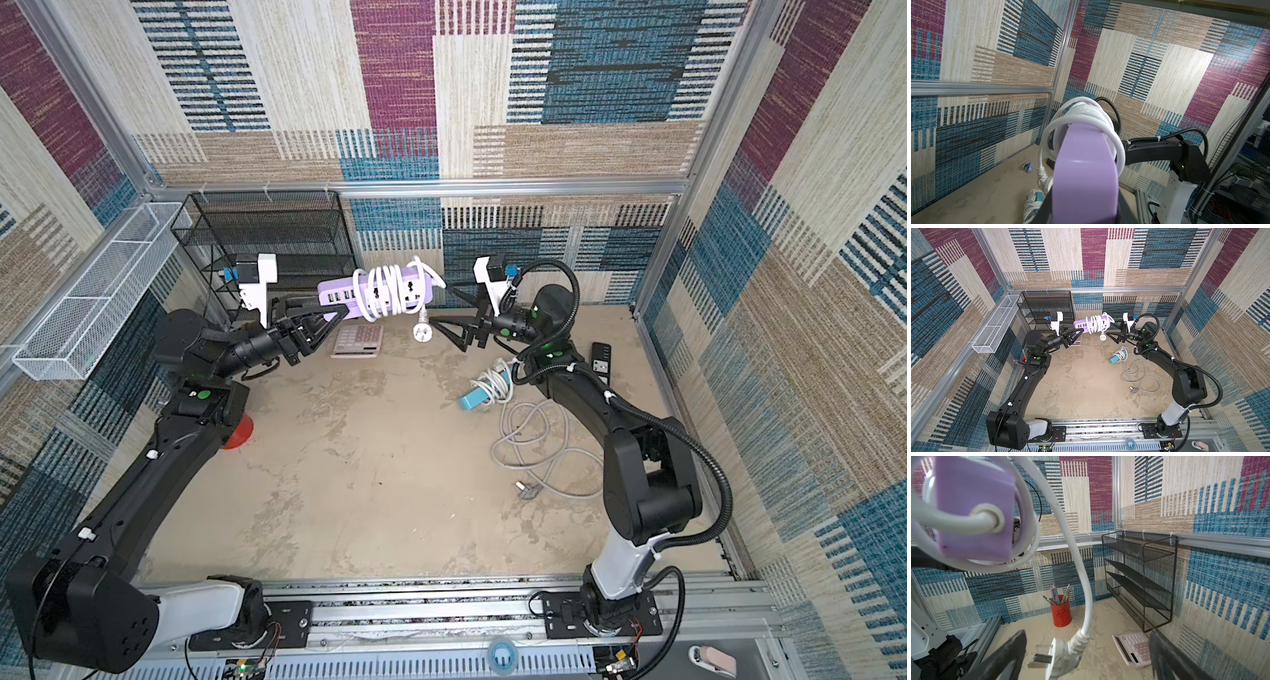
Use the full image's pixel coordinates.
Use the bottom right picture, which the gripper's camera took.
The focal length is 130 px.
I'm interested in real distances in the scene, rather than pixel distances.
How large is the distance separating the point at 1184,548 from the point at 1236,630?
0.230m

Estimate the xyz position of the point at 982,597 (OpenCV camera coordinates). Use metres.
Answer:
(-0.573, 0.151, 0.681)

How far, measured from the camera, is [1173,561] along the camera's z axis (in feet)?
1.322

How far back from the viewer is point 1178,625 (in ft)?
1.530

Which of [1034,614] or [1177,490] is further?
[1034,614]

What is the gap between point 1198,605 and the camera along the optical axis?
392mm

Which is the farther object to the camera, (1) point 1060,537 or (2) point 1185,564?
(1) point 1060,537

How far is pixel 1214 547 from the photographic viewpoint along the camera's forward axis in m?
0.294

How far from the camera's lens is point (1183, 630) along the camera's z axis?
0.448 meters

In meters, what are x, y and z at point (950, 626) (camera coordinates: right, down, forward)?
(-0.740, 0.301, 0.678)

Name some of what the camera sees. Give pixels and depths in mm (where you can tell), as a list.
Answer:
- plug (1060, 658)
- red pen cup (1060, 613): 596 mm

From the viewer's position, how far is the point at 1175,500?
39.8 cm

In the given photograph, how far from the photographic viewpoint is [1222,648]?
0.346 meters

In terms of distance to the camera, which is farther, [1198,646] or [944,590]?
[944,590]

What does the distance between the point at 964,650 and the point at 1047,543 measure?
54.5 centimetres

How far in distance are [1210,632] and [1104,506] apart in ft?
2.194

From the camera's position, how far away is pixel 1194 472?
1.095ft

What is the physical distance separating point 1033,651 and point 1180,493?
733 millimetres
